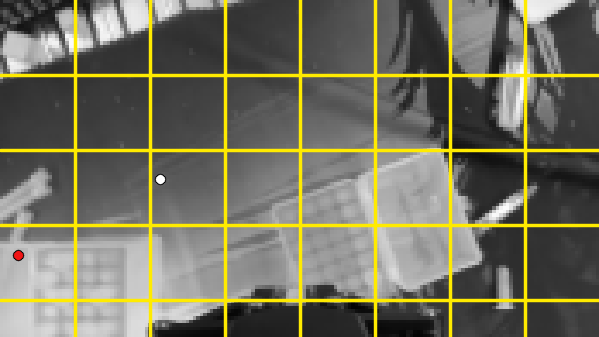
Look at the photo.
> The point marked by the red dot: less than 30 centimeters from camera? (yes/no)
no
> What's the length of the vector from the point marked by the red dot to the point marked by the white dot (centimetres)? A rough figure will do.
20 centimeters
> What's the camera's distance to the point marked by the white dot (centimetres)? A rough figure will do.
57 centimeters
